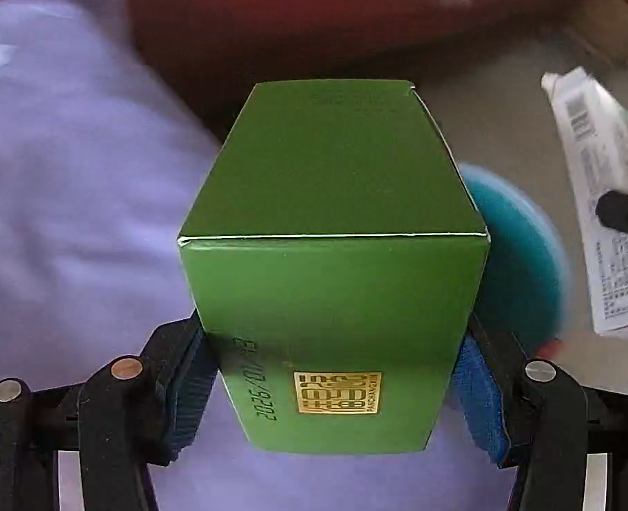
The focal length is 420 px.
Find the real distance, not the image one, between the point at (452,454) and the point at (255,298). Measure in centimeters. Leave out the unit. 20
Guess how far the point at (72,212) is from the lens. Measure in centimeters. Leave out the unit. 25
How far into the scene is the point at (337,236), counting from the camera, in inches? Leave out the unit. 3
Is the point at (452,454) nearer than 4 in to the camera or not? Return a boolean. False
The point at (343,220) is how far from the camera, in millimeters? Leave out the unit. 82
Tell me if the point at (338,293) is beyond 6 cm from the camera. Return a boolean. True
